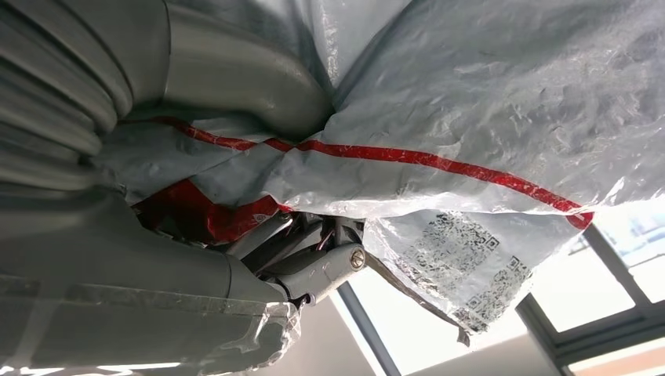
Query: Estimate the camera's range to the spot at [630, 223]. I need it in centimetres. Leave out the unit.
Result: 278.5
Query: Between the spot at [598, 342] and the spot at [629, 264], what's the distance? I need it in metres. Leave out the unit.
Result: 0.699
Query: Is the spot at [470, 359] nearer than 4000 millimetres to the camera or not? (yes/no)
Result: yes
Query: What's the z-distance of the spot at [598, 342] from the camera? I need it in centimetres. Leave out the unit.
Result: 277.4
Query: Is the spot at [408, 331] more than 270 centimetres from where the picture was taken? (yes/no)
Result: yes
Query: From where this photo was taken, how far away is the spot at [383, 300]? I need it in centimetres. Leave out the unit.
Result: 361.7
